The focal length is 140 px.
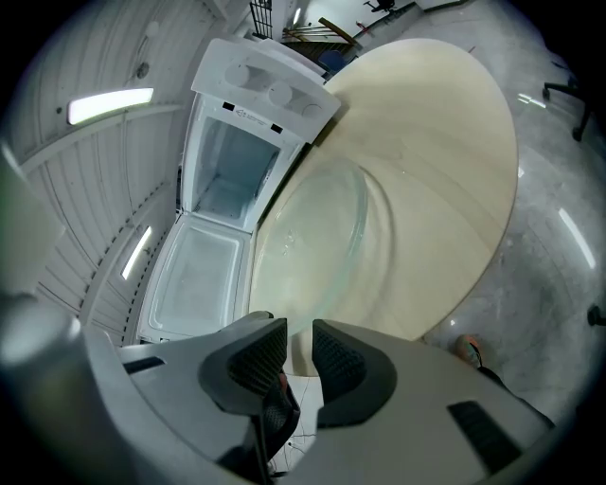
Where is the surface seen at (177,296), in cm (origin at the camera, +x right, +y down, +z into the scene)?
(-29.2, 11.3, 27.1)

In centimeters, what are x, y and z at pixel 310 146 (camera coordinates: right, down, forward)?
(2.5, -23.8, 29.0)

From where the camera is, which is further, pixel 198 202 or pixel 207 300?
pixel 198 202

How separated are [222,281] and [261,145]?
49.7 centimetres

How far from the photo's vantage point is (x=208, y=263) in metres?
0.357

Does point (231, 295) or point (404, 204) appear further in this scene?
point (231, 295)

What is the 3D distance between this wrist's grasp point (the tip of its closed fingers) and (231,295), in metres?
0.300

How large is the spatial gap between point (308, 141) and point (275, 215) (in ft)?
0.650

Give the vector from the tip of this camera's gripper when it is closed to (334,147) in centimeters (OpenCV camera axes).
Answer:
(6.4, -21.7, 9.2)

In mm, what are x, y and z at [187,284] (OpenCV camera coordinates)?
(-280, 90, 300)

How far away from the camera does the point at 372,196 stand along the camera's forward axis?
0.398 ft

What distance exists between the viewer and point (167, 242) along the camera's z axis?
301mm

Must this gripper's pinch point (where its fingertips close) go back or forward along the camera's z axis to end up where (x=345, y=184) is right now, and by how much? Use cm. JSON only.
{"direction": "forward", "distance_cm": 5.2}

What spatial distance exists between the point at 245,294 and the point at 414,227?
38.6cm

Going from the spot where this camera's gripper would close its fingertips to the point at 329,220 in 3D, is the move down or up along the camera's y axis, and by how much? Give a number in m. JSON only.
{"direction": "up", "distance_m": 0.088}

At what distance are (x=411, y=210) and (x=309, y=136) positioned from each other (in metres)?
0.240

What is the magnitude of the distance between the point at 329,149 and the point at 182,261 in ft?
1.396

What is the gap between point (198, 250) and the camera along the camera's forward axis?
354 mm

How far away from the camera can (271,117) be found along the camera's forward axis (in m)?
0.198

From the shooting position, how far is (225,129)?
1.216ft

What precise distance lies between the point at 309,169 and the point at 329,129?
9.3cm

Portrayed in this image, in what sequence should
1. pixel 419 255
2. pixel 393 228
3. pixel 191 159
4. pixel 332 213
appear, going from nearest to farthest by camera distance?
pixel 419 255 < pixel 393 228 < pixel 332 213 < pixel 191 159

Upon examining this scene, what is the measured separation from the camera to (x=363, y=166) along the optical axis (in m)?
0.138

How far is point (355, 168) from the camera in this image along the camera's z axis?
14.7cm

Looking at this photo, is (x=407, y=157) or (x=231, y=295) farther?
(x=231, y=295)

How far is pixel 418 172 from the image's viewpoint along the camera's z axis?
0.275 ft

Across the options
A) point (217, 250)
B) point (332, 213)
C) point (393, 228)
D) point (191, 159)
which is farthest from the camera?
point (217, 250)
